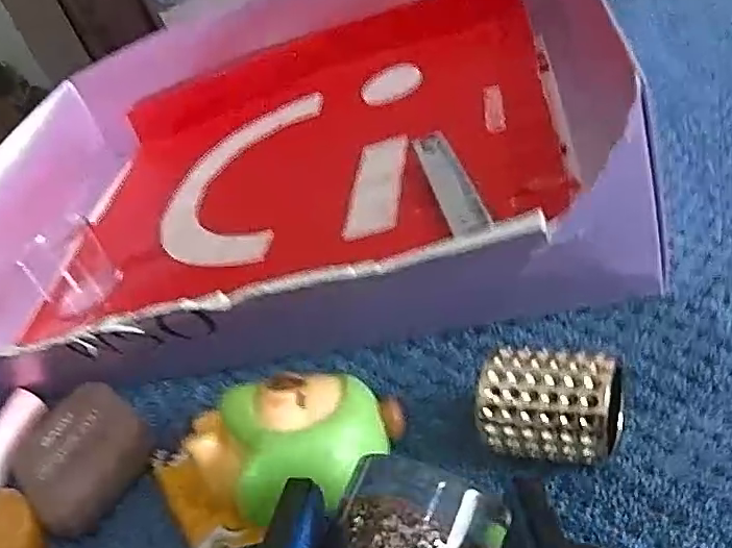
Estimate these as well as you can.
Determine the physical width of the studded gold cylinder at (543, 406). Answer: 3.2 cm
